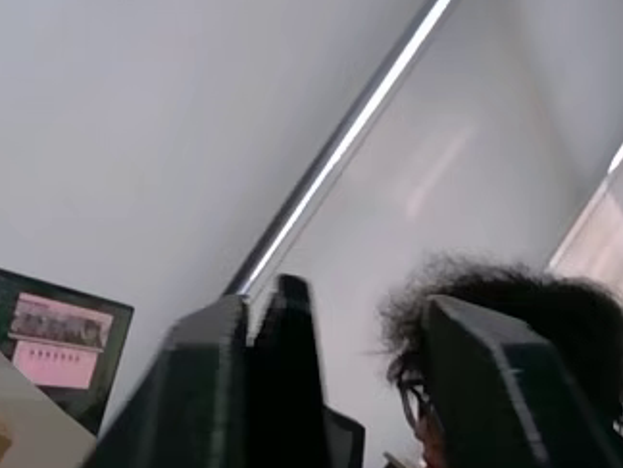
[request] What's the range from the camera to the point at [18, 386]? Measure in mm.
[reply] 731 mm.
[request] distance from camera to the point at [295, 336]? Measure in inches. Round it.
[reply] 3 in.
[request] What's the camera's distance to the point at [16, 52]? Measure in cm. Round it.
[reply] 91 cm.
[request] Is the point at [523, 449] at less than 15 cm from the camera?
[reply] Yes.
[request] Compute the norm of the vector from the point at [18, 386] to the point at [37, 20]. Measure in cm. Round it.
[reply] 45 cm.
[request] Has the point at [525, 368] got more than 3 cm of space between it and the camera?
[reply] Yes.
